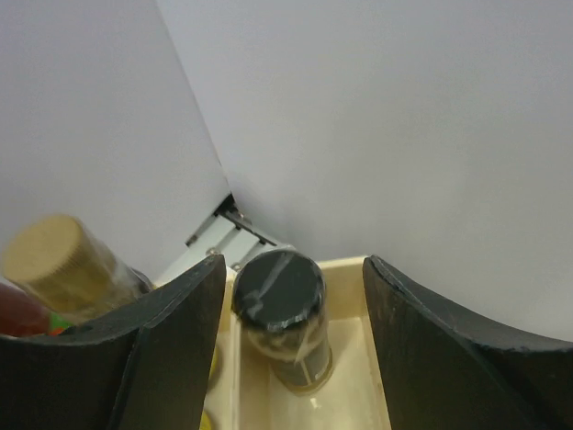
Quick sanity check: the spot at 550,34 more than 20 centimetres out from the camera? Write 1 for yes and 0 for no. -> 0
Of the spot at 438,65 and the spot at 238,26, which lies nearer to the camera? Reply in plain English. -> Closer: the spot at 438,65
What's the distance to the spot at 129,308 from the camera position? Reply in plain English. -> Roughly 9.2 centimetres from the viewpoint.
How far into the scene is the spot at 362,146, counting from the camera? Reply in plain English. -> The spot at 362,146 sits about 19.5 centimetres away.
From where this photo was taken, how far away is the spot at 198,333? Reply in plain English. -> Approximately 11.3 centimetres.
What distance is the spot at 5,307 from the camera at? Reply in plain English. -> The depth is 16.7 centimetres.
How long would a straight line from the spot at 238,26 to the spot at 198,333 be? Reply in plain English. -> About 15.7 centimetres.
